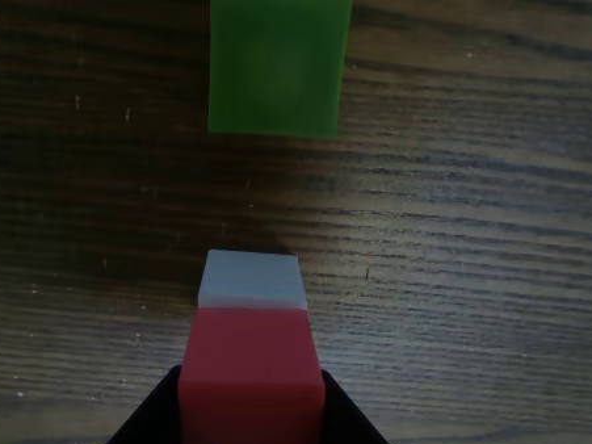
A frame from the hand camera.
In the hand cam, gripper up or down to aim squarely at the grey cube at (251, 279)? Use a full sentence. In the wrist camera image, pointing straight at the grey cube at (251, 279) requires the gripper to move up.
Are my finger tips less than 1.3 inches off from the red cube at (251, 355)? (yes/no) Yes.
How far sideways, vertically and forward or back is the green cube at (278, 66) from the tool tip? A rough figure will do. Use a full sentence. From the current fingertip position, the green cube at (278, 66) is reached by moving 0 inches to the right, 3 inches up and 1 inch forward.
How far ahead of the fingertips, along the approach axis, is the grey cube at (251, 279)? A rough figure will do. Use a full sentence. The forward offset of the grey cube at (251, 279) from the gripper's fingertips along the gripper's pointing direction is 1 inch.
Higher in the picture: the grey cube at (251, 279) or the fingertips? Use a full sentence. The grey cube at (251, 279) is higher in the picture.
